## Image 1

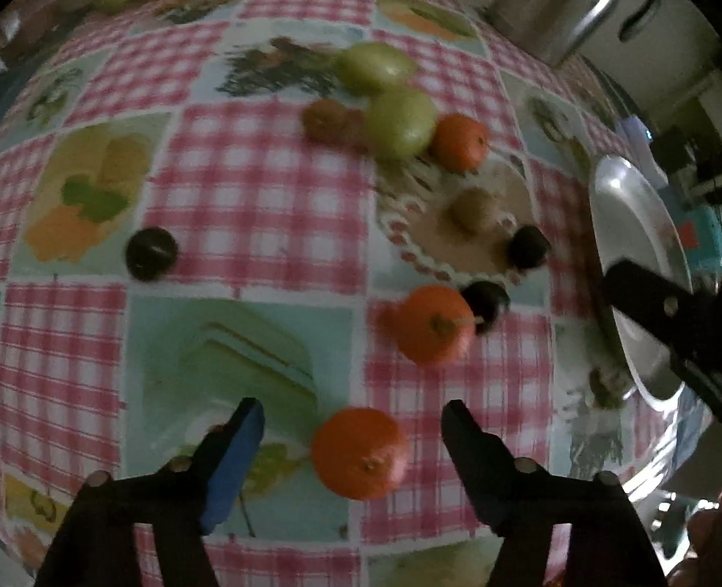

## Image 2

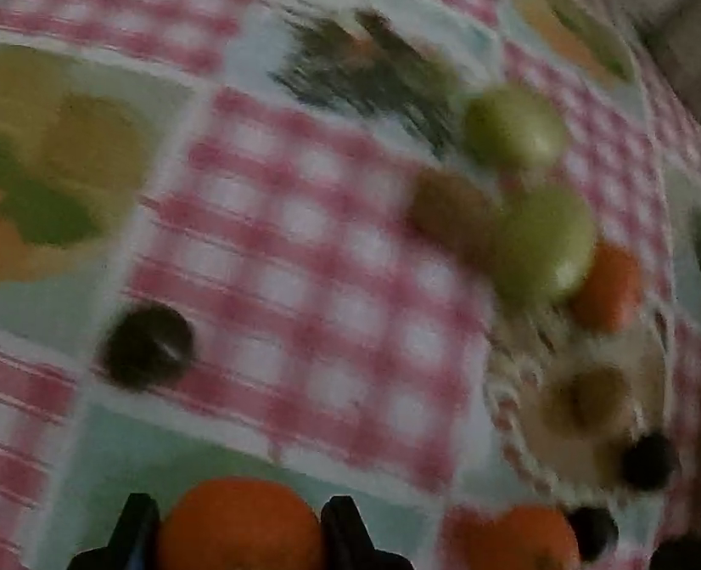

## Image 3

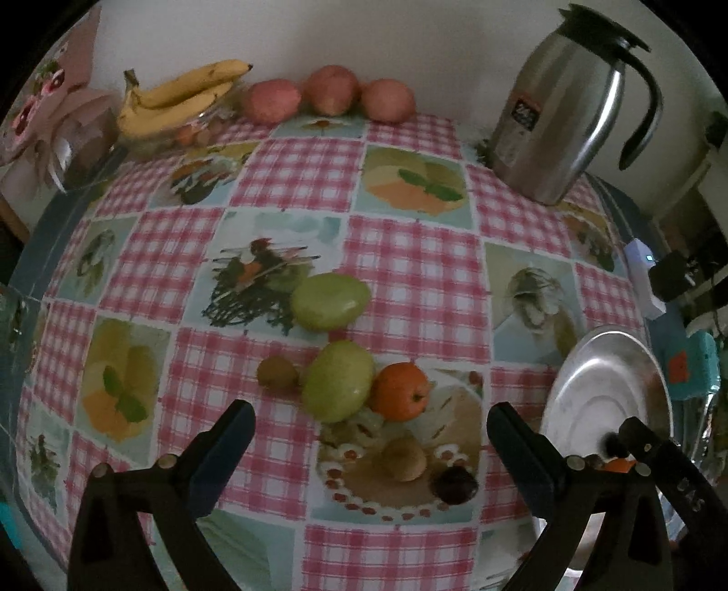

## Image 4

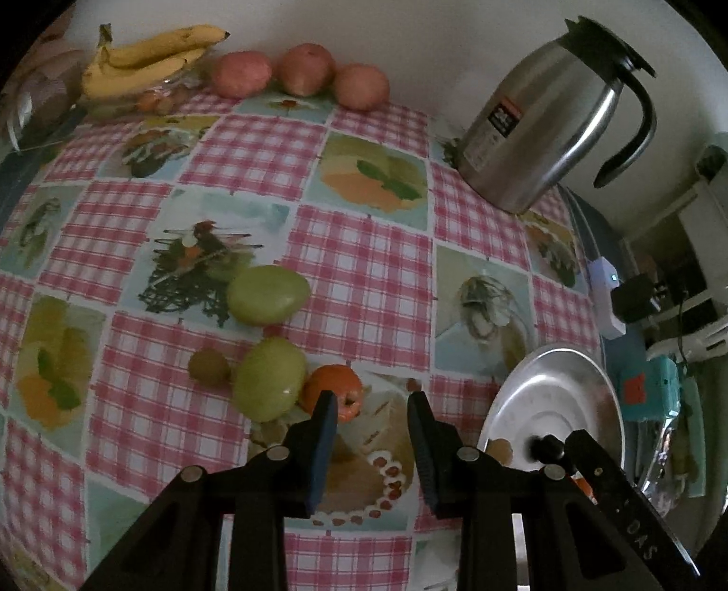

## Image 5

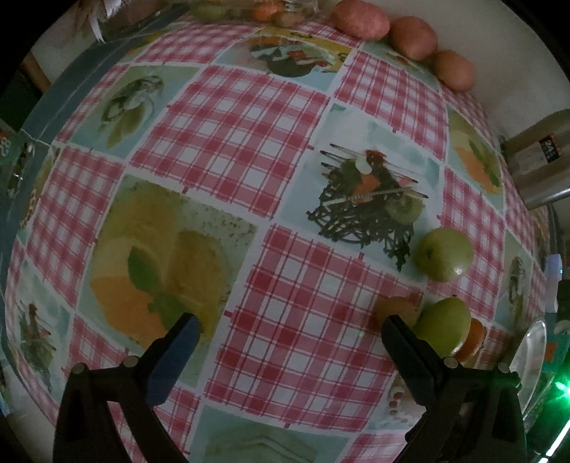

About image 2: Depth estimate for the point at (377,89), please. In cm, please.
22.2 centimetres
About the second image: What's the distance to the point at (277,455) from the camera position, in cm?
15.2 centimetres
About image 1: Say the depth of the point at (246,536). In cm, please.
10.7 centimetres
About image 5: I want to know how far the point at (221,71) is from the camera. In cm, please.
14.6 centimetres
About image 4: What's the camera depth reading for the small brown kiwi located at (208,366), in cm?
15.1 centimetres
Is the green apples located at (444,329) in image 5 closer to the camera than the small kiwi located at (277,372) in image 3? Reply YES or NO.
YES
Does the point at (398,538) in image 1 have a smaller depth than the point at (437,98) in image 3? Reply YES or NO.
YES
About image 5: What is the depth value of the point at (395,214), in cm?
14.7 centimetres
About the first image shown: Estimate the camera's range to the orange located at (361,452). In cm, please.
10.4 centimetres
